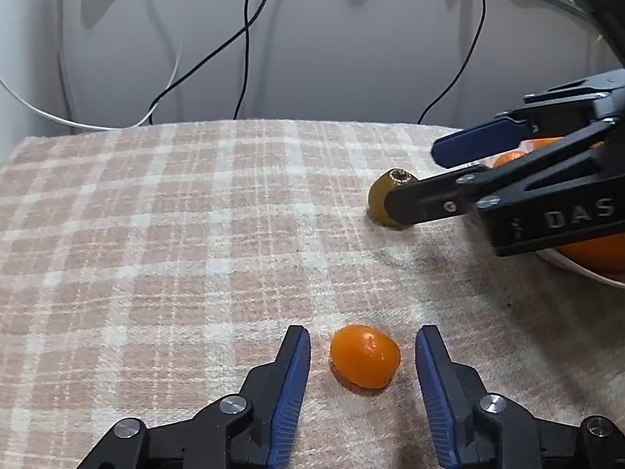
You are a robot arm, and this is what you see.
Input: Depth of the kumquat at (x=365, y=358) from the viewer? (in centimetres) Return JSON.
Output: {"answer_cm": 13.1}
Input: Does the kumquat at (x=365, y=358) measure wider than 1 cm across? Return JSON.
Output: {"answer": true}
